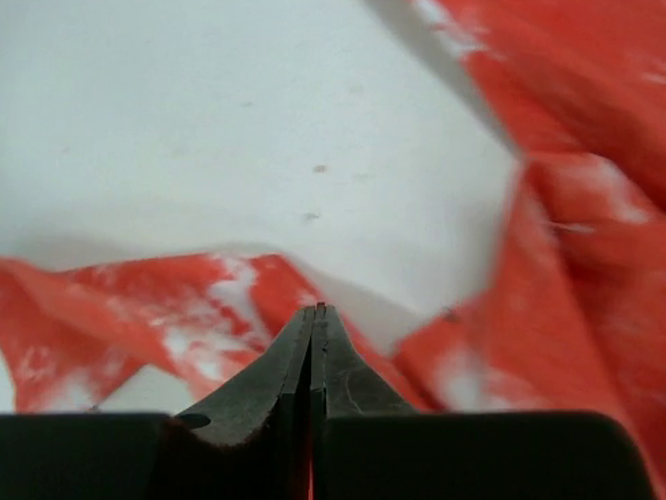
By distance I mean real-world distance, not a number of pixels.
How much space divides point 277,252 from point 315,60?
0.112m

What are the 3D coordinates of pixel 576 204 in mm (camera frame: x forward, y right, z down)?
(181, 82, -15)

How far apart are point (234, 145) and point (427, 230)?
0.445 feet

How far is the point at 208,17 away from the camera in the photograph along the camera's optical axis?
1.167 feet

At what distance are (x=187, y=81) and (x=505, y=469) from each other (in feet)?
1.187

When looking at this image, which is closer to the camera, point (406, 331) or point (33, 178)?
point (406, 331)

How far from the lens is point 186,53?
36.0cm

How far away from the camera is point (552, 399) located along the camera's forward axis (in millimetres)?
177

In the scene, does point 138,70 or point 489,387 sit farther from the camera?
point 138,70

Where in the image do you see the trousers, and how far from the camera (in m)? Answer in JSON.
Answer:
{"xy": [633, 189], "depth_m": 0.180}

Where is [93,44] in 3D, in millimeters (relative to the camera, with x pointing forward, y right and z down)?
(408, -182, -156)

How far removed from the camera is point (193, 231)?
333mm

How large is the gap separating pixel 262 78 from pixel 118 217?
0.138m

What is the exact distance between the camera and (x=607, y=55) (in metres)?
0.214

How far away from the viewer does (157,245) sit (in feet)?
1.133

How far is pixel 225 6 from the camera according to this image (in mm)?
350

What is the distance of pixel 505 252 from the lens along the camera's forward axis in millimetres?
190
